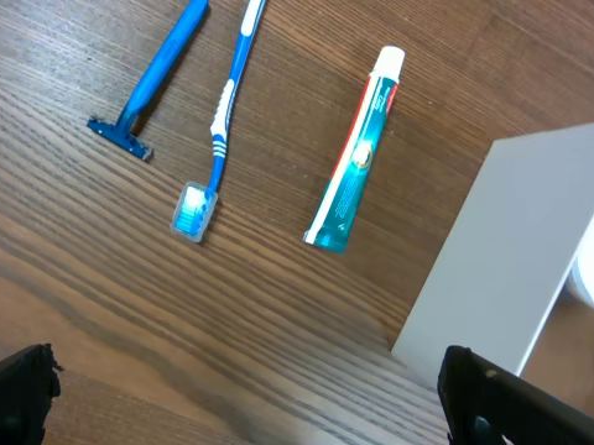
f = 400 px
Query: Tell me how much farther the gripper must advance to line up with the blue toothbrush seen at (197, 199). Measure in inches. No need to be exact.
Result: About 7 inches along the axis.
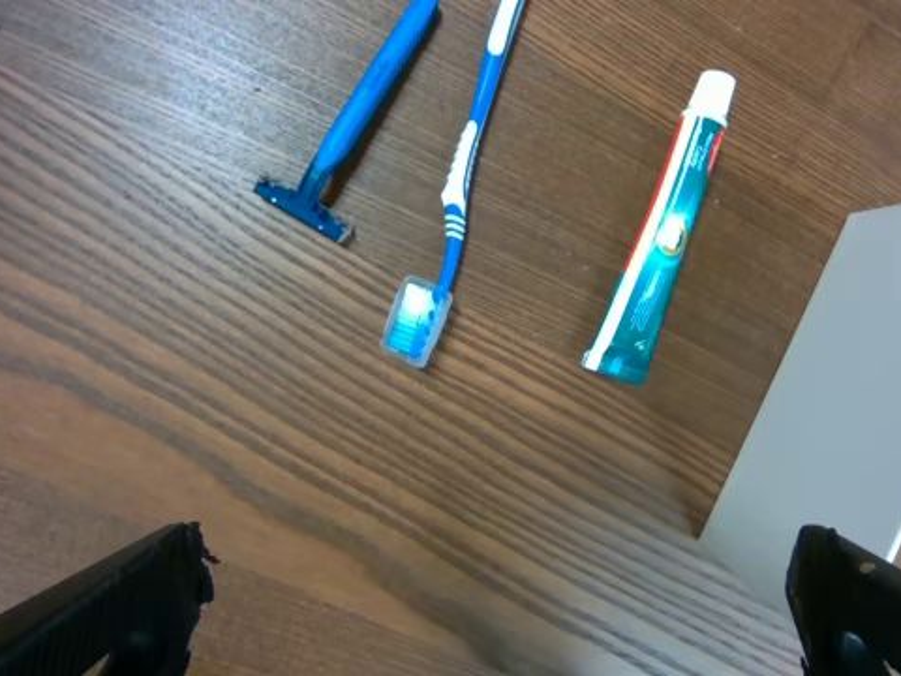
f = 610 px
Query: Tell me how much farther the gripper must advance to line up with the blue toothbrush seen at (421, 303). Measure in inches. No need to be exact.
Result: About 7 inches along the axis.
